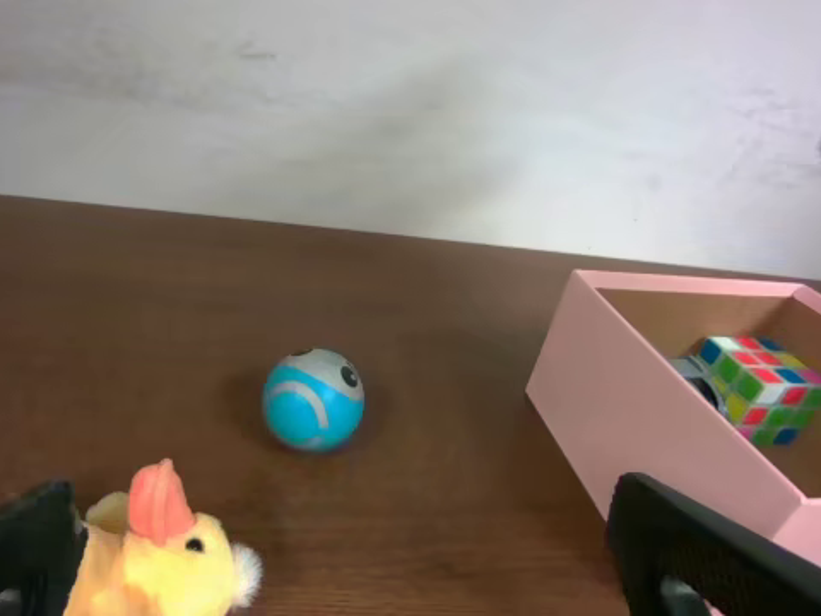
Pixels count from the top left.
<question>With focus locked on the yellow plush duck, does the colour cube at 777,392 sit in front of the focus or behind the focus?</question>
<answer>Behind the focus.</answer>
<question>If you index the photo as a matrix with rows counted from the top, does the yellow plush duck sit in an earlier row than the blue ball?</question>
<answer>No.</answer>
<question>Going left to right through the image, is the colour cube at 777,392 the first of the blue ball and the colour cube at 777,392 you would count?</question>
<answer>No.</answer>
<question>If the colour cube at 777,392 is nudged a bit to the left in the camera view, does the horizontal gap between it and the blue ball shrink?</question>
<answer>Yes.</answer>
<question>If they were exactly equal in size, which would fill more of the frame: the colour cube at 777,392 or the yellow plush duck?</question>
<answer>The yellow plush duck.</answer>
